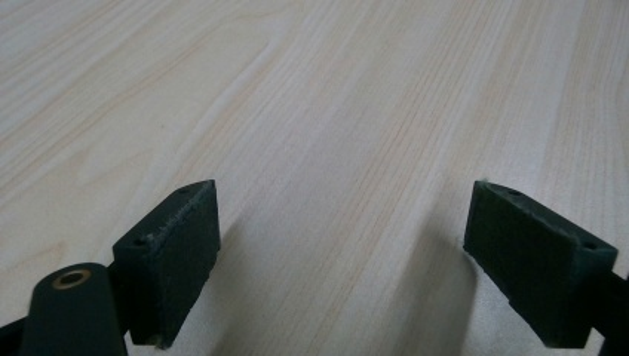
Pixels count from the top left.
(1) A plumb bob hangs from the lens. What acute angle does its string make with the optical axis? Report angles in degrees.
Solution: Around 27 degrees
